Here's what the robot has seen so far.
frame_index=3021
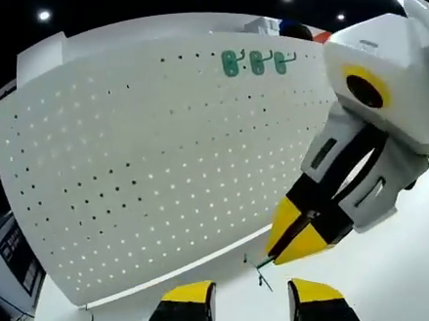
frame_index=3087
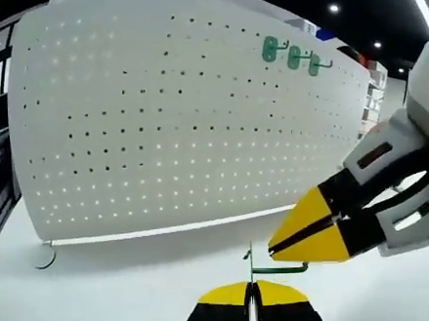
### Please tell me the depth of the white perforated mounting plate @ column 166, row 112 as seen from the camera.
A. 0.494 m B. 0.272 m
B

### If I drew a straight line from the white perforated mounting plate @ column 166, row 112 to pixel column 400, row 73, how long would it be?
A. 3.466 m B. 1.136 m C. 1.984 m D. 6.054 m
D

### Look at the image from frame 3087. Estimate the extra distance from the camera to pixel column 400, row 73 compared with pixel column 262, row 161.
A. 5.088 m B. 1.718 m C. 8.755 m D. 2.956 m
D

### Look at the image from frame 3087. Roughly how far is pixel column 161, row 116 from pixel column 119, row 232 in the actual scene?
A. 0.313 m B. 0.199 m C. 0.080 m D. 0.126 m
B

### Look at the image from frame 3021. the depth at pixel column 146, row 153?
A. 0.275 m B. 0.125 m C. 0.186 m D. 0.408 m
A

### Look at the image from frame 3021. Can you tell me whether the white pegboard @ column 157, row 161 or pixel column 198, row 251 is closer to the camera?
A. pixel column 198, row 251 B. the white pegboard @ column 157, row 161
B

